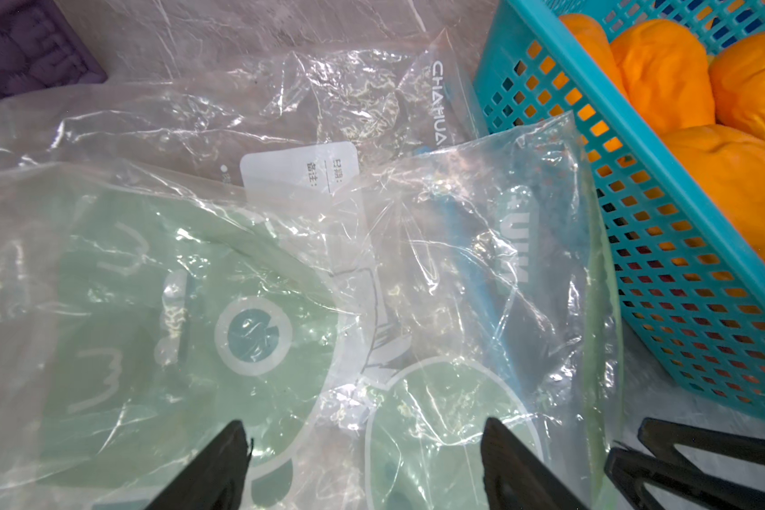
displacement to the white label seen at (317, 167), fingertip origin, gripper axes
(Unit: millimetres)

left: 31; up: 53; forward: 134

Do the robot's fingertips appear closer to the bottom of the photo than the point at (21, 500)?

no

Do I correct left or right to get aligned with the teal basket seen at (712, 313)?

right

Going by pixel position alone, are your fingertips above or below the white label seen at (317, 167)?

below

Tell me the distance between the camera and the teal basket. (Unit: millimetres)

174

